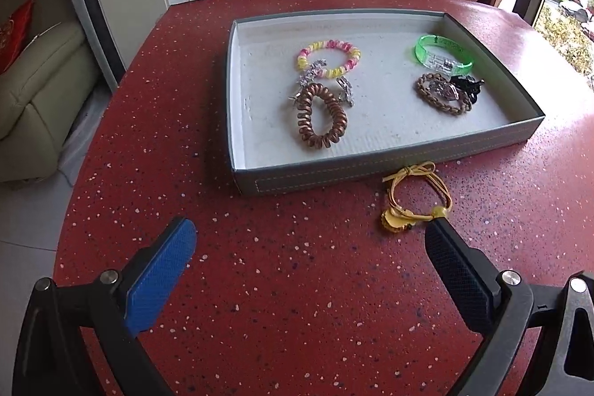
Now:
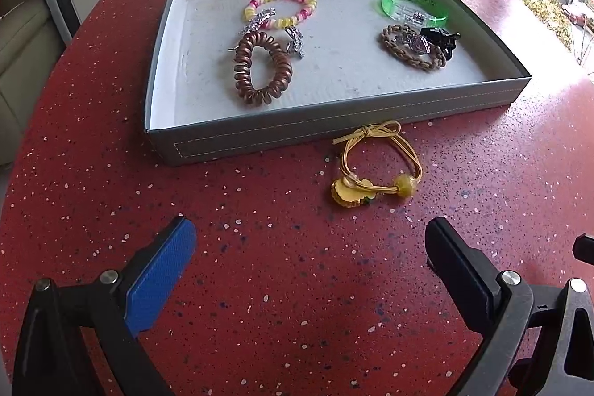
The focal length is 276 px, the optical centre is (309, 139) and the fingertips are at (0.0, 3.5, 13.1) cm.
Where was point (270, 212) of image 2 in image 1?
[332, 236]
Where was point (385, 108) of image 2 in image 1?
[423, 152]
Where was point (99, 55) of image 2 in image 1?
[158, 90]
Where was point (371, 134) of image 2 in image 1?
[411, 173]
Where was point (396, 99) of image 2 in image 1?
[431, 145]
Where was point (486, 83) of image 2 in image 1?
[505, 126]
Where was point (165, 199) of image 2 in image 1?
[241, 226]
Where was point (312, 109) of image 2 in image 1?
[369, 156]
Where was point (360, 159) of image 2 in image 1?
[403, 194]
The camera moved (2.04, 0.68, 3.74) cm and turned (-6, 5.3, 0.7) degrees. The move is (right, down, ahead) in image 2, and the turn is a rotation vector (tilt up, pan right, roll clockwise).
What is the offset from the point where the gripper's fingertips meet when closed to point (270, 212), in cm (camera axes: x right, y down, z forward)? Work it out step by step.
In image 1: (332, 236)
Lens distortion: too large to triangulate
Depth ≈ 14.2 cm
Right of the camera ≈ -2.1 cm
Down from the camera ≈ 3.9 cm
Offset = (right, down, depth) - fingertips = (-2.1, 3.9, 14.2) - (0.0, 3.5, 13.1) = (-2.1, 0.4, 1.1) cm
Between the fingers? maybe
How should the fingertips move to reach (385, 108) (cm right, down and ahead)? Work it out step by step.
In image 1: (423, 152)
Lens distortion: too large to triangulate
Depth ≈ 15.4 cm
Right of the camera ≈ 4.4 cm
Down from the camera ≈ -1.8 cm
Offset = (right, down, depth) - fingertips = (4.4, -1.8, 15.4) - (0.0, 3.5, 13.1) = (4.4, -5.3, 2.3) cm
Between the fingers? no
